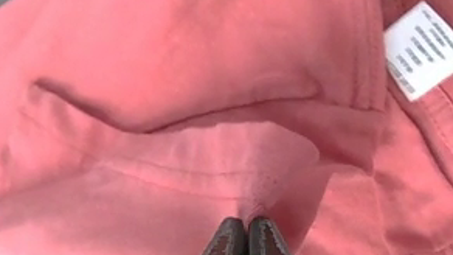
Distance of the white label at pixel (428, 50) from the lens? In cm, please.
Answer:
Approx. 20.3 cm.
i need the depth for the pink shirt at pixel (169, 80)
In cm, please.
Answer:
Approx. 24.3 cm.
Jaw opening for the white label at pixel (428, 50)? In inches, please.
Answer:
Approx. 1.0 in.
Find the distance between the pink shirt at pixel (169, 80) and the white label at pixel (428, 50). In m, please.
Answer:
Approx. 0.101 m.
